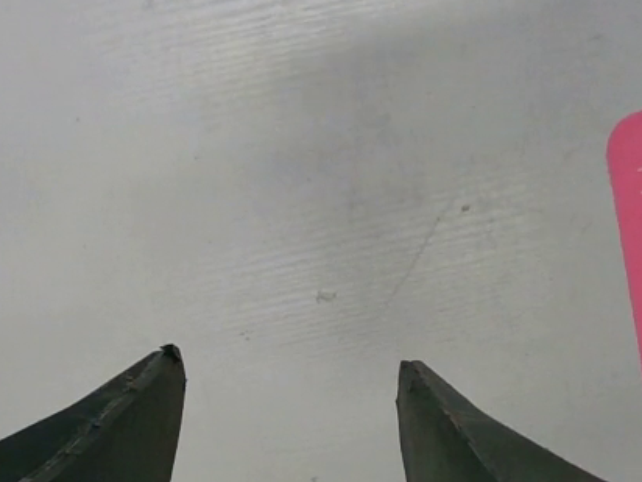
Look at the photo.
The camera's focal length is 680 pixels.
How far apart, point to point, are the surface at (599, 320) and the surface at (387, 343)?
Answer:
The 3D distance between the surface at (599, 320) and the surface at (387, 343) comes to 4 inches.
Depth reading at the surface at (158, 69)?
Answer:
From where the picture was taken, the surface at (158, 69) is about 11 inches away.
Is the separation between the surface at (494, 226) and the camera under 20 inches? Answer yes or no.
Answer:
Yes
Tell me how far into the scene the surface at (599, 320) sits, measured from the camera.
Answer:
The distance between the lens and the surface at (599, 320) is 12 inches.
